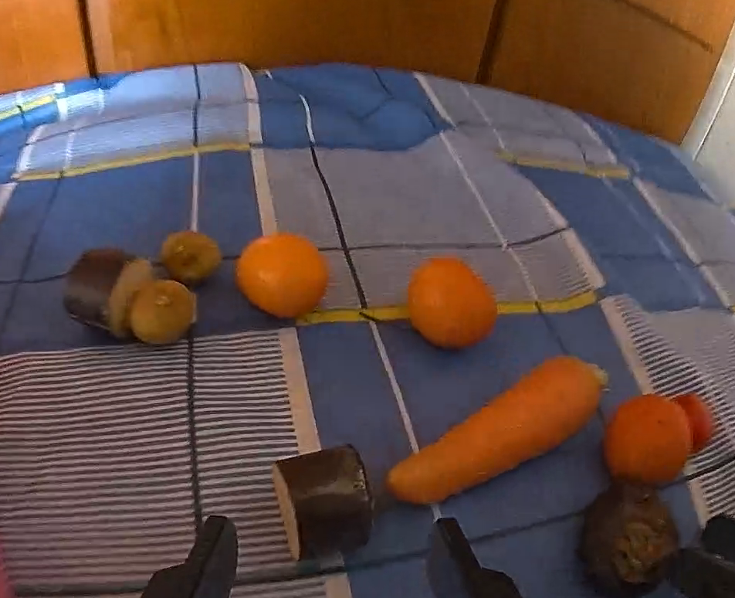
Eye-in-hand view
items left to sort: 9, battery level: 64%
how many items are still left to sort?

9 items

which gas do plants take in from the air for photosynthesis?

carbon dioxide

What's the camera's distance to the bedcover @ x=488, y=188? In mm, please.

I'd say 299 mm.

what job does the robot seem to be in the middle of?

it looks like it's picking up or sorting produce laid out on a cloth, though the exact goal isn't clear.

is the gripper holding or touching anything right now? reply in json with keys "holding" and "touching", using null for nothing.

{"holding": null, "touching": null}

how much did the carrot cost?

i can't tell the carrot's price from a photo.

